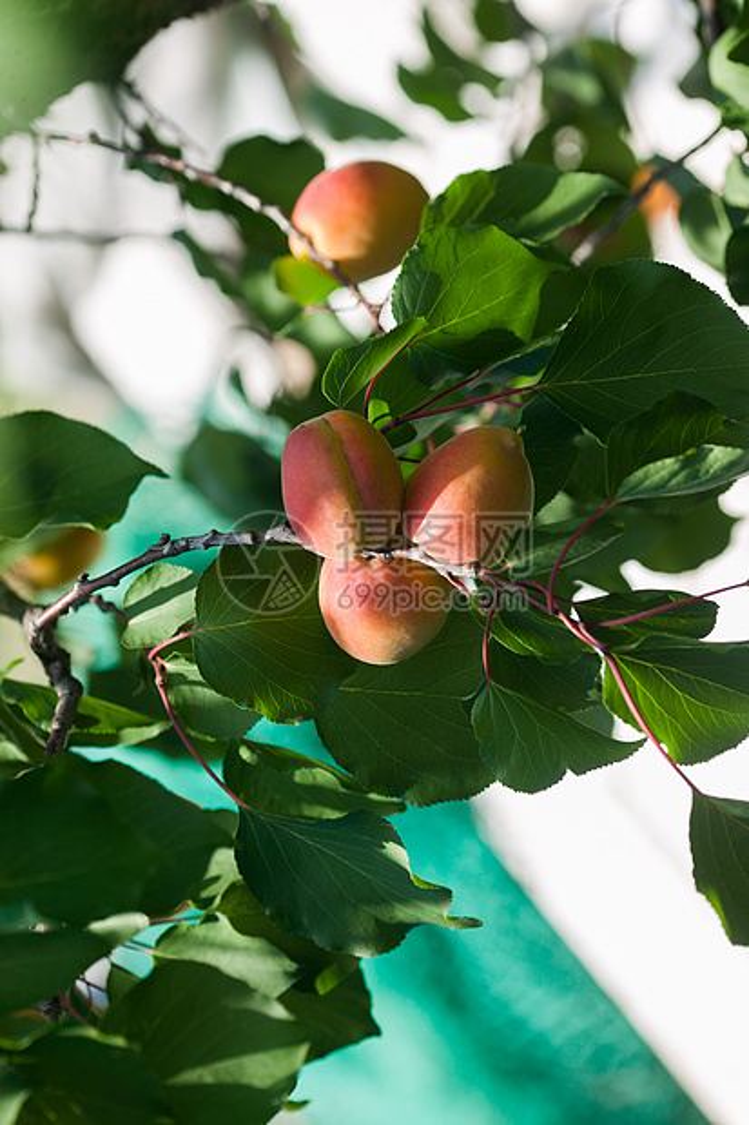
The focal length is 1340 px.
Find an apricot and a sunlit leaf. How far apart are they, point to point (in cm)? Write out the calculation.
Apricot: at (340, 485), depth: about 40.1 cm
Sunlit leaf: at (340, 880), depth: about 45.9 cm
Difference across the image: about 13.2 cm
Depth difference = 45.9 - 40.1 = 5.8 cm
Total distance = sqrt(difference across the image^2 + depth difference^2) = sqrt(13.2^2 + 5.8^2) = 14.4 cm
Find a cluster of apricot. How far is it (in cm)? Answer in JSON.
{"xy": [398, 514], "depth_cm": 42.4}
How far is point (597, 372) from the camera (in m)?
0.431
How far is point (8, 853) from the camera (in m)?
0.394
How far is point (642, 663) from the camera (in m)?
0.428
